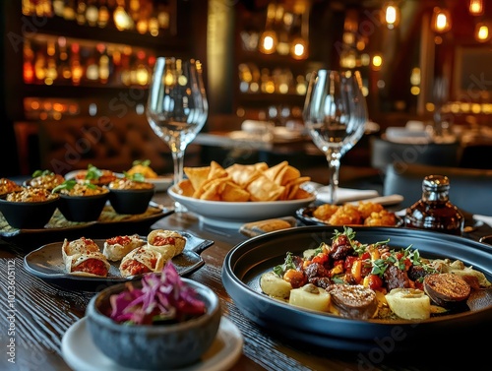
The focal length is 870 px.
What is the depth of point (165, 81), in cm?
138.0
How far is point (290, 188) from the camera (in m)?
1.35
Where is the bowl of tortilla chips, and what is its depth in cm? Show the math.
Location: (242, 191)
Opposite edges: (167, 191), (315, 195)
Size in the image = sqrt((315 - 167)**2 + (195 - 191)**2) = 148 px
True size ~ 22.3 cm
Depth = focal length * true size / size in the image = 870 * 22.3 / 148 = 131.1 cm
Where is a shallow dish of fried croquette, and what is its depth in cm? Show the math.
Location: (348, 215)
Opposite edges: (296, 214), (400, 219)
Size in the image = sqrt((400 - 296)**2 + (219 - 214)**2) = 104 px
True size ~ 15.2 cm
Depth = focal length * true size / size in the image = 870 * 15.2 / 104 = 127.2 cm
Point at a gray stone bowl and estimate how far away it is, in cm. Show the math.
Location: (153, 337)
Opposite edges: (90, 333), (216, 332)
Size in the image = sqrt((216 - 90)**2 + (333 - 332)**2) = 126 px
True size ~ 11.3 cm
Depth = focal length * true size / size in the image = 870 * 11.3 / 126 = 78.0 cm
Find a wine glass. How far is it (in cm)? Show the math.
Location: (177, 106)
Opposite edges: (177, 59), (177, 211)
Size in the image = 211 - 59 = 152 px
True size ~ 24.3 cm
Depth = focal length * true size / size in the image = 870 * 24.3 / 152 = 139.1 cm
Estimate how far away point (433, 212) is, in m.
1.21
